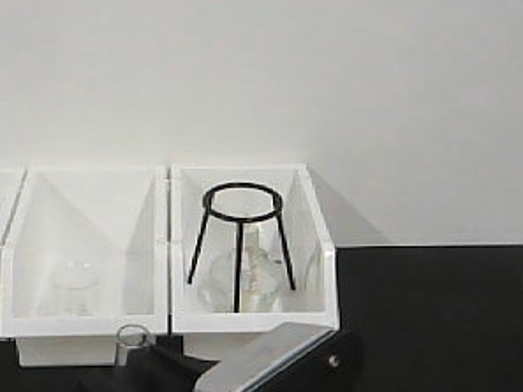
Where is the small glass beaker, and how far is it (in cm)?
(76, 283), 94.5 cm
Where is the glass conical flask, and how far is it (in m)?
(261, 285), 0.905 m
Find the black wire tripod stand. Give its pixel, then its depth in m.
(275, 213), 0.988 m
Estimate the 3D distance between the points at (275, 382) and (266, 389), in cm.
0.6
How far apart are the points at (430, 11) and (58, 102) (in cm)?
41.1
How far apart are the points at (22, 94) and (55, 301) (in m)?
0.227
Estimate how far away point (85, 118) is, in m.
0.952
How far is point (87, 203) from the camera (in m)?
0.982
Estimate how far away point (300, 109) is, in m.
0.958
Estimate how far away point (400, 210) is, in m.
1.011
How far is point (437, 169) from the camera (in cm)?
99.0
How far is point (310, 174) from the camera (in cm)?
97.5
